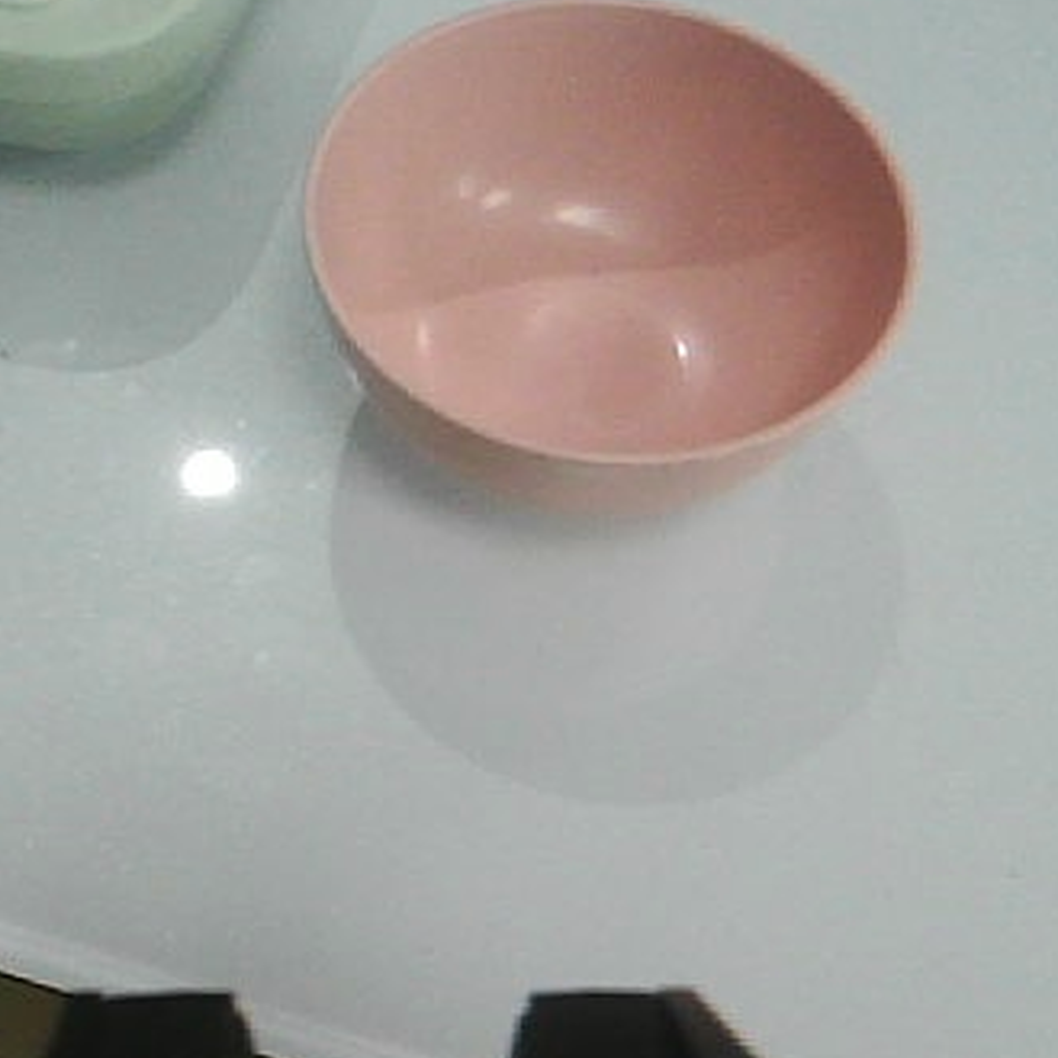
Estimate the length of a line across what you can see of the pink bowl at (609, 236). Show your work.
True size ~ 13.3 cm
Edges: (305, 225), (912, 253)
Size in pixels = sqrt((912 - 305)**2 + (253 - 225)**2) = 608 px
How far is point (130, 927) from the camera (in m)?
0.336
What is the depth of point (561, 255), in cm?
39.6
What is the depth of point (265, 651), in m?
0.368
